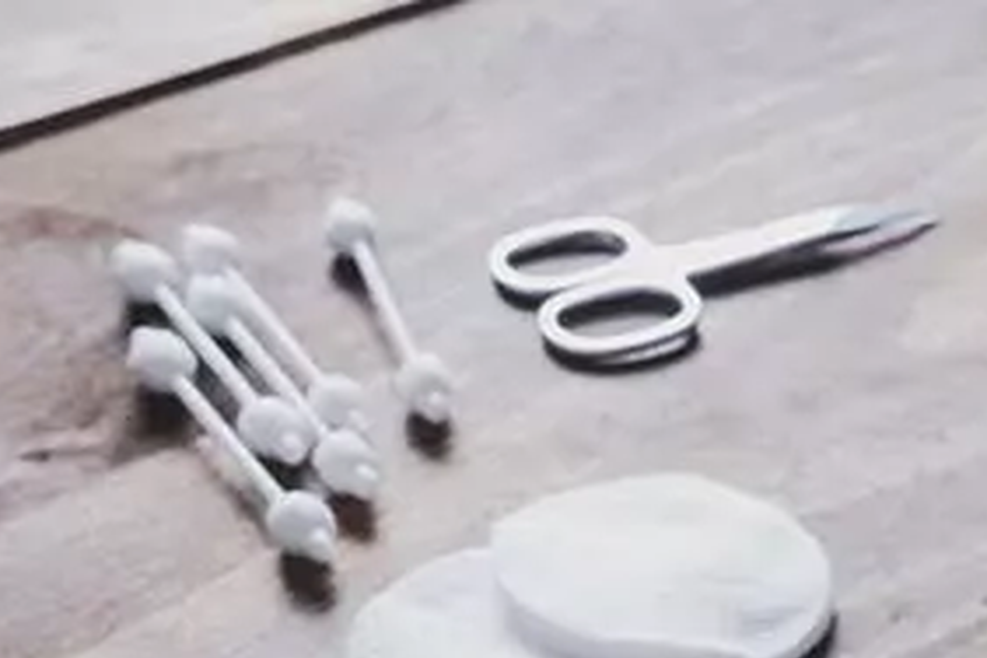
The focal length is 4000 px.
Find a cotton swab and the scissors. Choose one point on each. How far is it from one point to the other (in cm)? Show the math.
Cotton swab: pixel (267, 491), depth ≈ 70.4 cm
Scissors: pixel (666, 274), depth ≈ 76.2 cm
Gap across the image ≈ 8.0 cm
Depth gap = 76.2 − 70.4 = 5.8 cm
Distance = √(gap across the image² + depth gap²) = √(8.0² + 5.8²) = 9.9 cm
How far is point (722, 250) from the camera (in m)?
0.770
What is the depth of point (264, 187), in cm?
78.4
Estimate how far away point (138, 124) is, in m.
0.800
